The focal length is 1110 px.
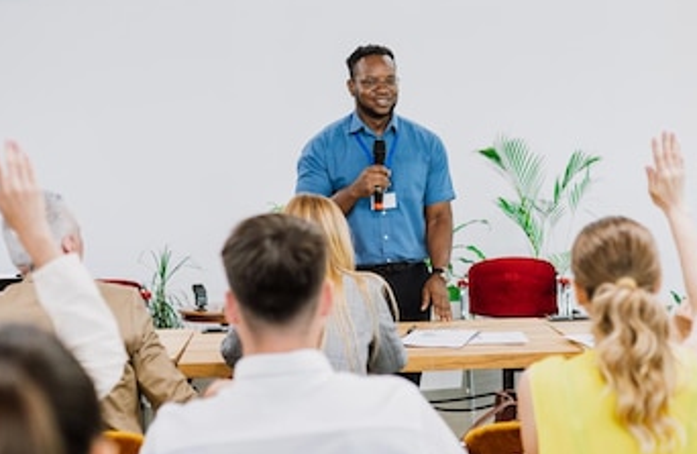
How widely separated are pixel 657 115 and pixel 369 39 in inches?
82.4

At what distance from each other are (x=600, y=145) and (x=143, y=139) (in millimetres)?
3172

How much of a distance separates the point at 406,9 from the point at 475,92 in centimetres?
74

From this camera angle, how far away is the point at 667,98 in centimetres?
778

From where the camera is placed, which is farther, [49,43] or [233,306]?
[49,43]

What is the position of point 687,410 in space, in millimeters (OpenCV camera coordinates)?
(655, 354, 2122)

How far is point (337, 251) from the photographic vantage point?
3.40 m

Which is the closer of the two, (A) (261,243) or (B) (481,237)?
(A) (261,243)

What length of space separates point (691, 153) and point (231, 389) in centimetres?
655

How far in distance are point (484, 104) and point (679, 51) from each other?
56.7 inches

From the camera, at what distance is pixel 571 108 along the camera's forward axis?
7737mm

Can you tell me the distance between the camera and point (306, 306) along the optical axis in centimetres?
201

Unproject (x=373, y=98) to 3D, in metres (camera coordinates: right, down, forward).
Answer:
(0.13, -0.64, 5.57)

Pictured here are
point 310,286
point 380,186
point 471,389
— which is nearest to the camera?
point 310,286

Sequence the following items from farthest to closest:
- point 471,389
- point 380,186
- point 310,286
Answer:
1. point 471,389
2. point 380,186
3. point 310,286

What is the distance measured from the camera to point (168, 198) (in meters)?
7.66

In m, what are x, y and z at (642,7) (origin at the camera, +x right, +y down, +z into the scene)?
(2.06, -1.54, 7.72)

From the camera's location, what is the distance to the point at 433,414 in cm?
194

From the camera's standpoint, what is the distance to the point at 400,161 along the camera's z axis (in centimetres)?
576

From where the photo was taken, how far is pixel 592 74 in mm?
7730

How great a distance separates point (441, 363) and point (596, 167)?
174 inches

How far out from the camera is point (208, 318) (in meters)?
6.84

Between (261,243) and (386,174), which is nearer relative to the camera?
(261,243)
